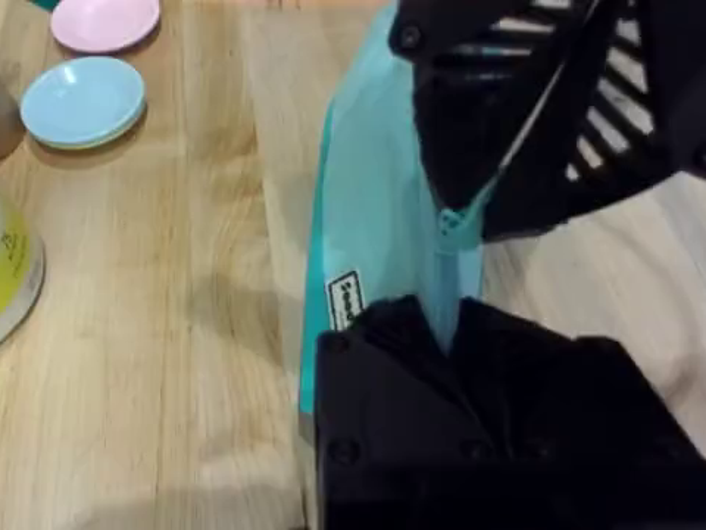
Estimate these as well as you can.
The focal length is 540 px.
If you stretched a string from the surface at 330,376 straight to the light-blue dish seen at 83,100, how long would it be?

~29 centimetres.

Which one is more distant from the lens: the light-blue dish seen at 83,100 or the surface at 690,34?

The light-blue dish seen at 83,100.

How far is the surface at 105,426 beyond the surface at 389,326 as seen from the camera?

~8 centimetres.

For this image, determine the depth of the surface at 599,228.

~32 centimetres.

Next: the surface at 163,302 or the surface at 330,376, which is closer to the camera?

The surface at 330,376.

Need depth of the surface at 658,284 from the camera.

~30 centimetres.

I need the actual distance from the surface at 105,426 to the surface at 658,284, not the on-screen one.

~30 centimetres.

